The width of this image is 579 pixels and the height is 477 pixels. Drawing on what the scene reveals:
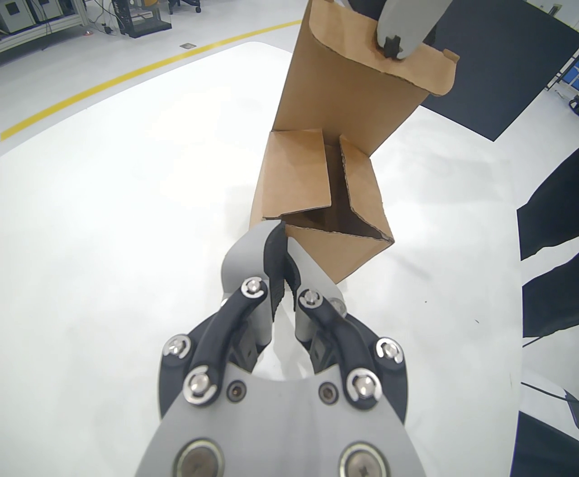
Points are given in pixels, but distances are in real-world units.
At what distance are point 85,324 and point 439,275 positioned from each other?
32.5 centimetres

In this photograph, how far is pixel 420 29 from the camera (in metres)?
0.083

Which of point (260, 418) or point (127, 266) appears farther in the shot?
point (127, 266)

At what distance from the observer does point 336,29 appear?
0.090 m

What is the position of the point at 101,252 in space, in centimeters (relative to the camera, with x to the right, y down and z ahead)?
(-16.6, 1.0, 19.1)

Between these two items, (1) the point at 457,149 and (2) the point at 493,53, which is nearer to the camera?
(1) the point at 457,149

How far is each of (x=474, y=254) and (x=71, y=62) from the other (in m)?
2.779

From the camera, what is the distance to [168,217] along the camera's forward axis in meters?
0.218

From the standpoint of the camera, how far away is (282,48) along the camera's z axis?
2129 mm

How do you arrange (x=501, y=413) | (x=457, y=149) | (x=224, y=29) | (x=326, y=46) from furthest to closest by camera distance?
(x=224, y=29)
(x=457, y=149)
(x=501, y=413)
(x=326, y=46)

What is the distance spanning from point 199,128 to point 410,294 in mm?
328

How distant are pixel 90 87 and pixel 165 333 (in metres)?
2.102

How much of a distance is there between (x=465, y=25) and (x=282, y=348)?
1069mm

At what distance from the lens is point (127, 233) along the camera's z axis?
0.204 metres

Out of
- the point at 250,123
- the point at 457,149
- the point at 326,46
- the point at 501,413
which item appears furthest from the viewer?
the point at 457,149

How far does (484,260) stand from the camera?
0.775 feet

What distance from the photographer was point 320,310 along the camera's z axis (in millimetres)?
80

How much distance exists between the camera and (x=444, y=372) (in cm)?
17.1

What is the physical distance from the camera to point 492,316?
20.2 centimetres

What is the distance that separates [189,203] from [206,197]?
1.9cm

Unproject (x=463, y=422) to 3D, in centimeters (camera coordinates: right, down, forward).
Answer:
(14.3, 14.3, 15.3)

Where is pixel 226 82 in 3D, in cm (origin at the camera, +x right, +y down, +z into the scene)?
(-9.5, -27.3, 36.0)
